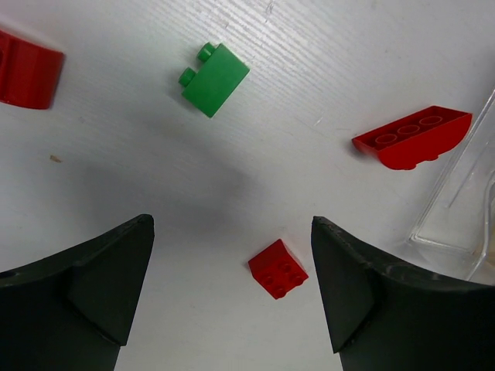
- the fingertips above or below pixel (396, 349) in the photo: Above
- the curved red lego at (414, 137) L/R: Right
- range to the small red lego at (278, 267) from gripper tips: 0.087 m
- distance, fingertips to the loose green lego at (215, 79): 0.071 m
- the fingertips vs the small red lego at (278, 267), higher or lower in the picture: Higher
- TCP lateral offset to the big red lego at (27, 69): Left: 0.098 m
